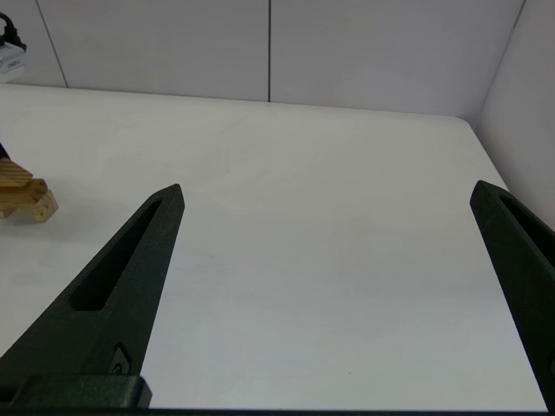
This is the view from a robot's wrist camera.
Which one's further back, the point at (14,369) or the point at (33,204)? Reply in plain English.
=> Depth comparison of the point at (14,369) and the point at (33,204): the farther is the point at (33,204).
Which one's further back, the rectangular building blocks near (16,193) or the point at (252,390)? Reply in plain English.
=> Depth comparison of the rectangular building blocks near (16,193) and the point at (252,390): the farther is the rectangular building blocks near (16,193).
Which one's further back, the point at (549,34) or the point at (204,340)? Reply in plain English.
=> Depth comparison of the point at (549,34) and the point at (204,340): the farther is the point at (549,34).
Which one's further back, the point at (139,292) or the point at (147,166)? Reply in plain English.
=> Depth comparison of the point at (139,292) and the point at (147,166): the farther is the point at (147,166).
